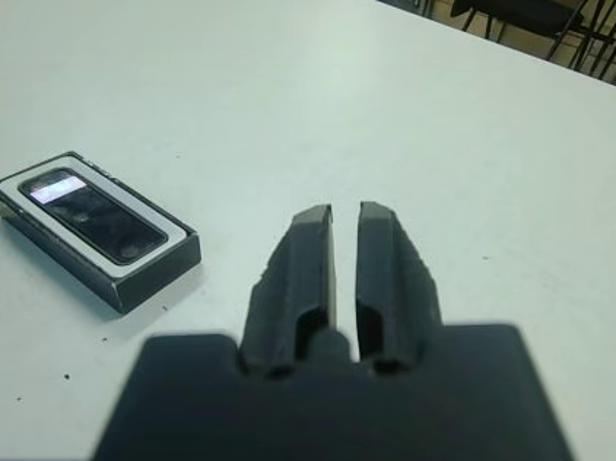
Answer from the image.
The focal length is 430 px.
How far does the camera sit from the box located at x=102, y=206 in cm? Reply in plain English.
In this image, the depth of the box located at x=102, y=206 is roughly 22.9 cm.
Ignore everything else; how wide is the box located at x=102, y=206 in cm? Reply in plain English.
The box located at x=102, y=206 is approximately 5.2 cm in width.
